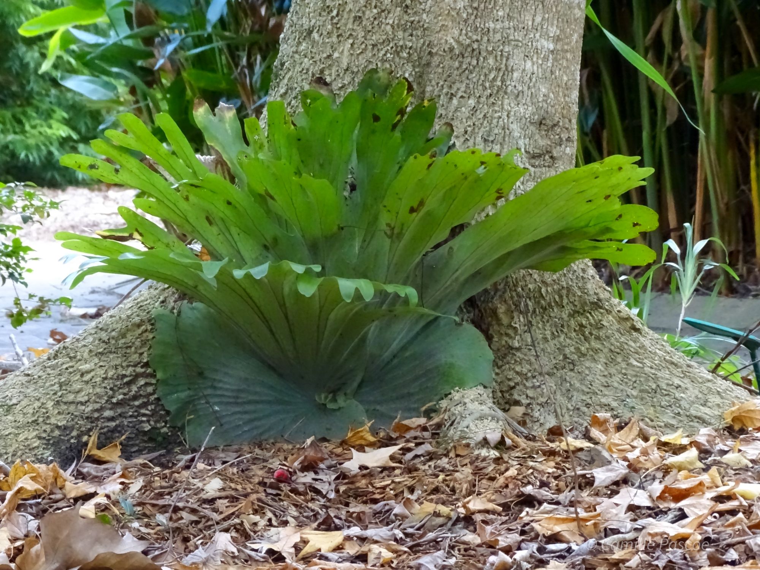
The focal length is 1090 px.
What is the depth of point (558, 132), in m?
2.031
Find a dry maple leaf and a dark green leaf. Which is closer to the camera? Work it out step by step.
Dry maple leaf: at (372, 458), depth: about 172.3 cm
Dark green leaf: at (89, 86), depth: about 371.7 cm
Comparison: 172.3 < 371.7
Closer to the camera: dry maple leaf
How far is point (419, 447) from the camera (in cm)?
175.8
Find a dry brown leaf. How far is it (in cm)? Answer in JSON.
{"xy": [569, 524], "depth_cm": 148.8}
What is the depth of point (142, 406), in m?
1.888
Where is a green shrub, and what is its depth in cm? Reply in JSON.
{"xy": [335, 257], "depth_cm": 178.6}
